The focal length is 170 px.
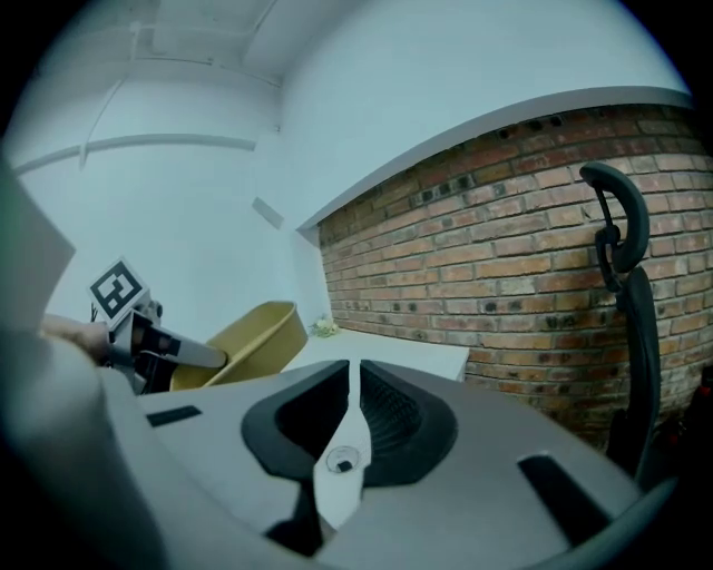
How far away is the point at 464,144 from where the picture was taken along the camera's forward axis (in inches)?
16.18

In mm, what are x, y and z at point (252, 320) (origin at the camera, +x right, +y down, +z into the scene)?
(-157, 57, 229)

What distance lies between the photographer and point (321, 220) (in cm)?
102.7

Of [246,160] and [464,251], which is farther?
[246,160]

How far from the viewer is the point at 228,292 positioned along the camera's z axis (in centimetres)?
81.5

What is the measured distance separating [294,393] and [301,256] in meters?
1.002

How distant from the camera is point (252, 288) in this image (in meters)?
0.908

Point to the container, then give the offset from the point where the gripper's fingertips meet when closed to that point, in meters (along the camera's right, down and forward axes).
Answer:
(246, 341), offset (-0.153, 0.034, 0.108)

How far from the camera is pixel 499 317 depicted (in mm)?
433

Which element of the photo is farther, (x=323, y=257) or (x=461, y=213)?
(x=323, y=257)

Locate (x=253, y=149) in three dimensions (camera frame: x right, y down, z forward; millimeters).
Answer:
(-734, -951, 912)

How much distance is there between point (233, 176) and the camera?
0.842 metres

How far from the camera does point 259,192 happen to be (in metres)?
0.870

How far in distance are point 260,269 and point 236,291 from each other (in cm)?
18.8

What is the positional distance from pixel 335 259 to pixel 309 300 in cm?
29.4

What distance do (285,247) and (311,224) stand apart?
21.6 cm

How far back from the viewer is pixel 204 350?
0.157 metres
